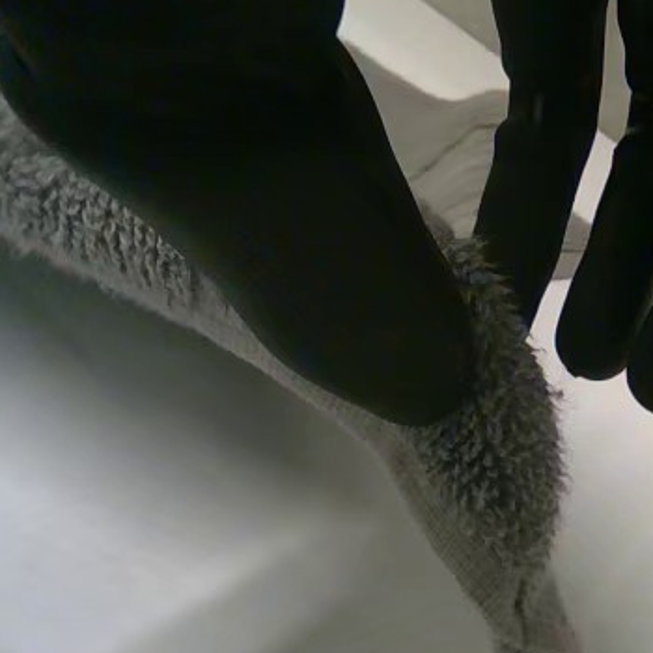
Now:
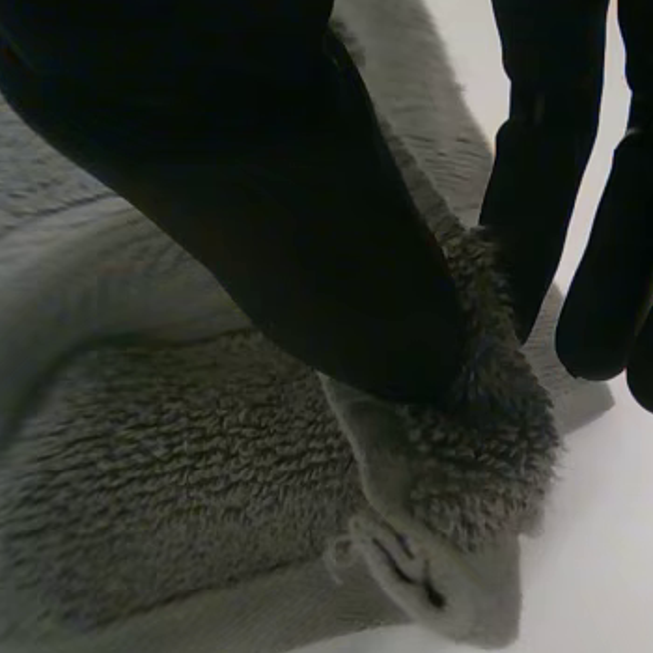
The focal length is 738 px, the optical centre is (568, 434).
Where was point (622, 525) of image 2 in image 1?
out of view
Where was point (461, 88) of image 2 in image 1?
hidden
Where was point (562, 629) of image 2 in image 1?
out of view
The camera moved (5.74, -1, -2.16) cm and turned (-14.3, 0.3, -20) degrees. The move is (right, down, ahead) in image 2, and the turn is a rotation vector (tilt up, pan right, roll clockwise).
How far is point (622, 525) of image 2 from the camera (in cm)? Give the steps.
Match in image 1: out of view, so can't triangulate
Depth by eye ≈ 30.3 cm
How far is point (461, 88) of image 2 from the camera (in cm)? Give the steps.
Match in image 1: hidden, so can't triangulate
Depth by eye ≈ 33.1 cm
